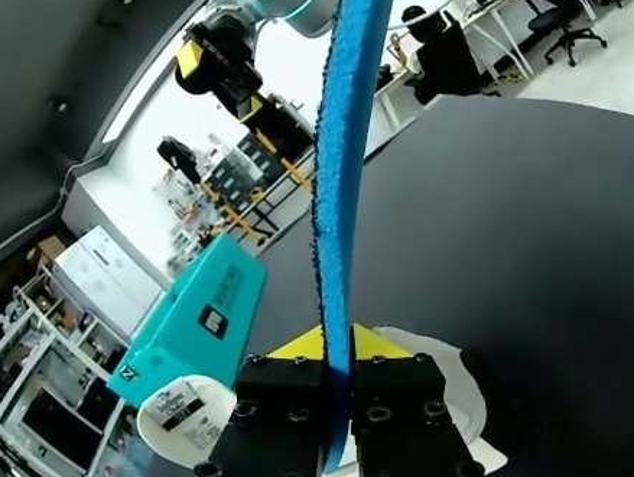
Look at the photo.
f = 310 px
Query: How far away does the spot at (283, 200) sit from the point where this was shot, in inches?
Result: about 132.1 inches
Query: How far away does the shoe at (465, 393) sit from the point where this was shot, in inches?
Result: about 4.8 inches
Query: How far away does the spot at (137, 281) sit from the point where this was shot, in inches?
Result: about 115.1 inches
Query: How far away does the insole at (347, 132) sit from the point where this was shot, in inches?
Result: about 2.2 inches
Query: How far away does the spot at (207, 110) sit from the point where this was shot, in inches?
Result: about 116.7 inches
